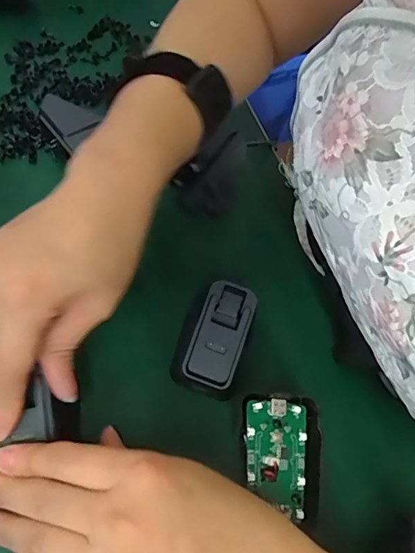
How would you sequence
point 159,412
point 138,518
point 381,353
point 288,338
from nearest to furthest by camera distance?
1. point 138,518
2. point 381,353
3. point 159,412
4. point 288,338

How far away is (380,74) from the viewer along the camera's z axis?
0.644 ft

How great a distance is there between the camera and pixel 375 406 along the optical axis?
1.006ft

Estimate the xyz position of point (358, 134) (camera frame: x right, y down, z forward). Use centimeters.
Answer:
(6.0, -6.0, 20.3)

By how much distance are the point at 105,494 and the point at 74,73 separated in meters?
0.370

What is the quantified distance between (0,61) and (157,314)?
0.339 meters

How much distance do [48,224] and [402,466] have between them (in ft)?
0.798

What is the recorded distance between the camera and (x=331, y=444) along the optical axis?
298 millimetres

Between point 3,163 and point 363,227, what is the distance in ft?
0.911

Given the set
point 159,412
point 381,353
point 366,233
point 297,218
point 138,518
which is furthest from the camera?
point 297,218

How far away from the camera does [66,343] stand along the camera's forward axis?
22.6 cm

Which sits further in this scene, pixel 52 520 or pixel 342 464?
pixel 342 464

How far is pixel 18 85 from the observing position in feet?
1.268

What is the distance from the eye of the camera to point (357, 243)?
0.675 feet

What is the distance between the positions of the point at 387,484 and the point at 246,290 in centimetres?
13.5

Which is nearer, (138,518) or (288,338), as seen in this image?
(138,518)

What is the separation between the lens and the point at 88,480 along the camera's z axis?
0.195 metres

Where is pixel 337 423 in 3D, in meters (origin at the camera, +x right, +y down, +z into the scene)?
(0.077, 0.091, 0.303)

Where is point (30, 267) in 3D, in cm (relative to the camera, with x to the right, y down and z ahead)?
(-7.8, -0.4, 18.9)

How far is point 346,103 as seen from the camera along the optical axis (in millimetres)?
206

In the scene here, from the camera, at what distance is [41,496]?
7.84 inches

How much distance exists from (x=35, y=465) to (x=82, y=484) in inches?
1.16
